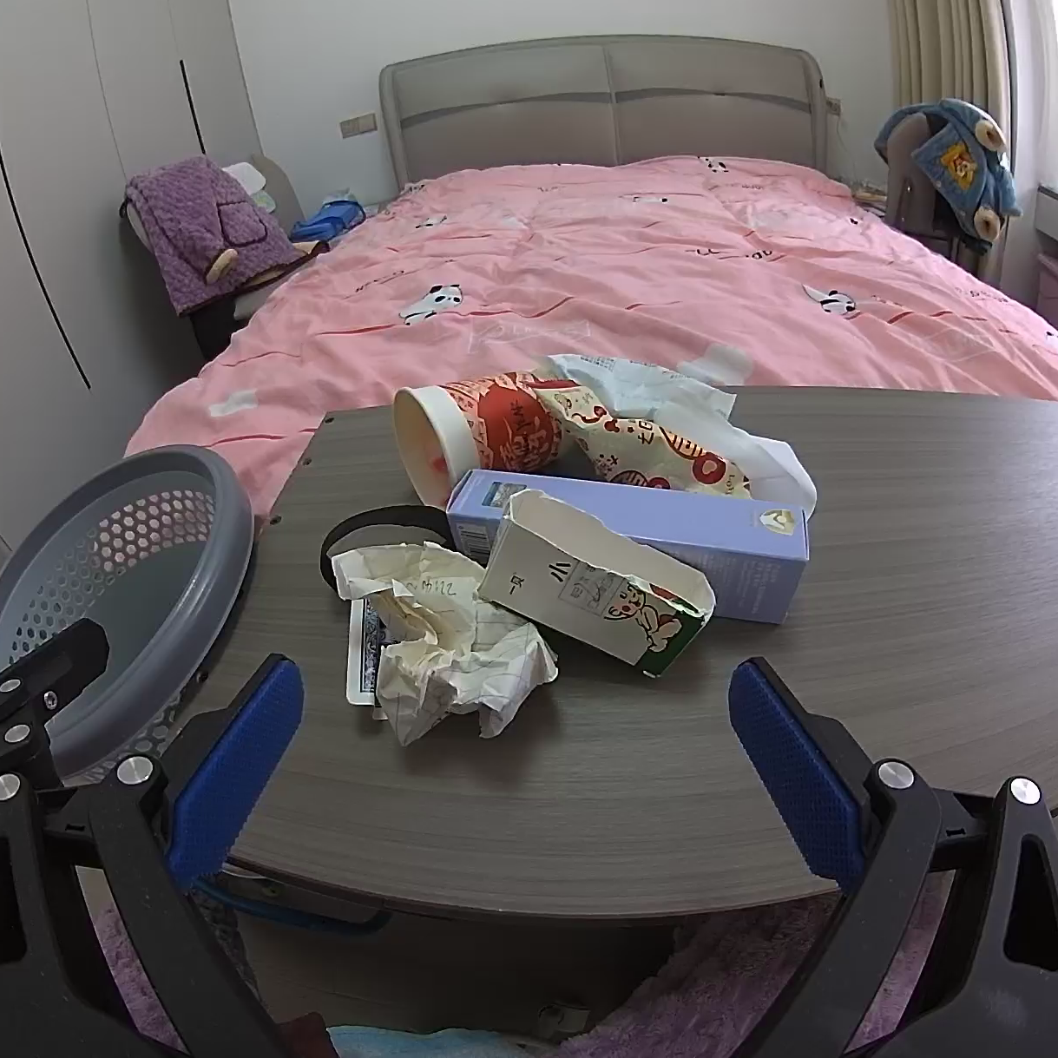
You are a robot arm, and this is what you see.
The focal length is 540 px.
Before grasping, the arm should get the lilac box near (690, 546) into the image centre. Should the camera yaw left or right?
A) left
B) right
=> B)
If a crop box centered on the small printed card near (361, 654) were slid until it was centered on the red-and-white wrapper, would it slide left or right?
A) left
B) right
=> B)
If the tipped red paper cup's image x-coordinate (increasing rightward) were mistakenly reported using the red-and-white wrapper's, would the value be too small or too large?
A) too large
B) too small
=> A)
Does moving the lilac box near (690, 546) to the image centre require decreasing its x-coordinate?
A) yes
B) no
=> A)
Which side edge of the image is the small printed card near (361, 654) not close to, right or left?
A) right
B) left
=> A)
